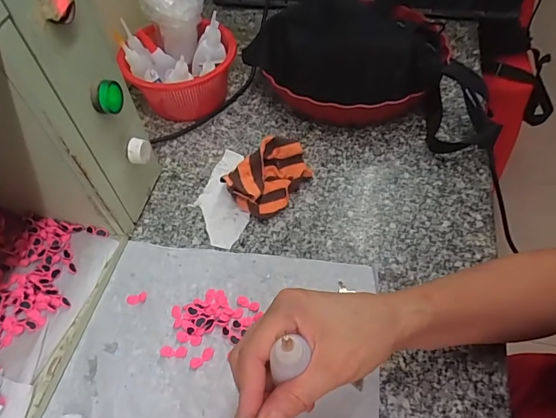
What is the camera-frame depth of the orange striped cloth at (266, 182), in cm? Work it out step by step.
Opposite edges: (238, 206), (301, 146)
Physical span across the line of sight ≈ 10.1 cm
Apparent span = √((301 − 238)² + (206 − 146)²) = 87 px
Focal length ≈ 400 px
Depth = focal length × physical span ÷ apparent span = 400 × 10.1 ÷ 87 = 46.4 cm
